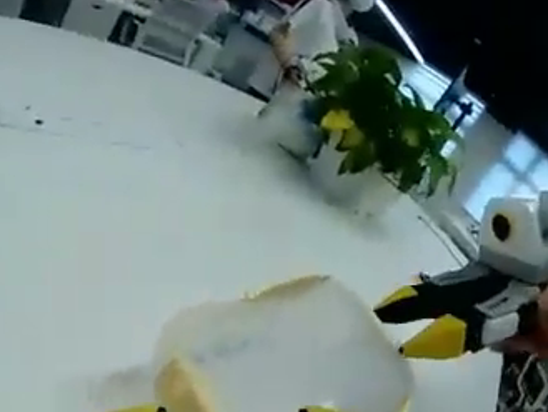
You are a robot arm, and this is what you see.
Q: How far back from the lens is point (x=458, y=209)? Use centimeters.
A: 505.8 centimeters
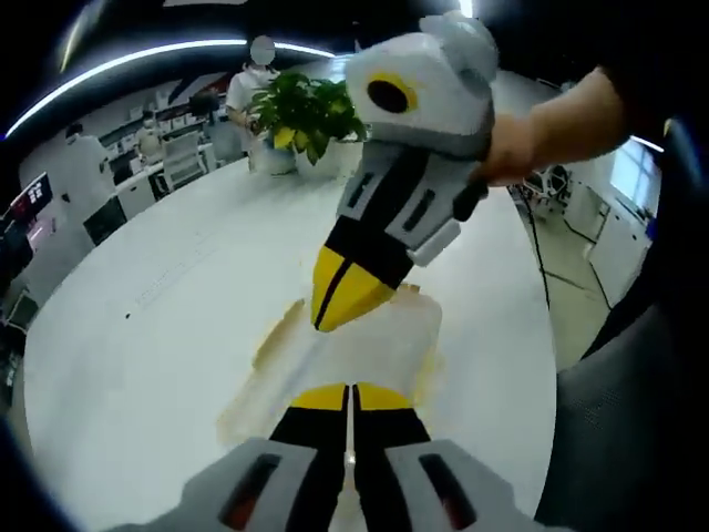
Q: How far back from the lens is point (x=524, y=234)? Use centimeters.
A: 41.7 centimeters
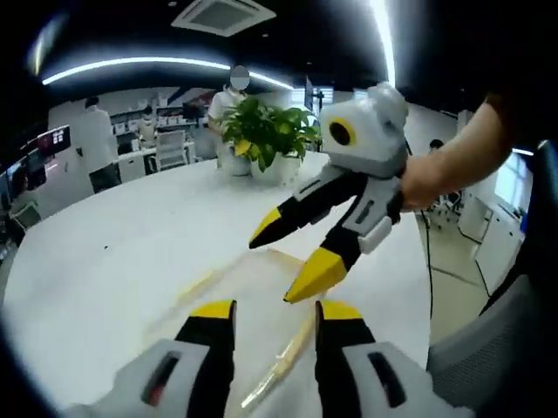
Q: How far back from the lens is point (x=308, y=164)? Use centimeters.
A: 111.6 centimeters
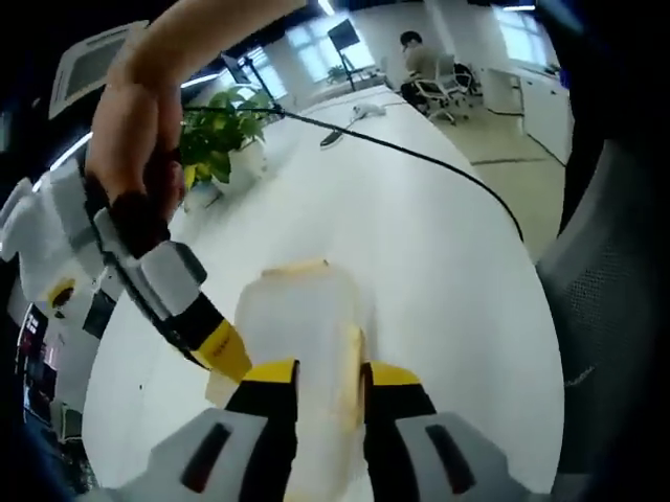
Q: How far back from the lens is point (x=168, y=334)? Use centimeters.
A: 11.3 centimeters
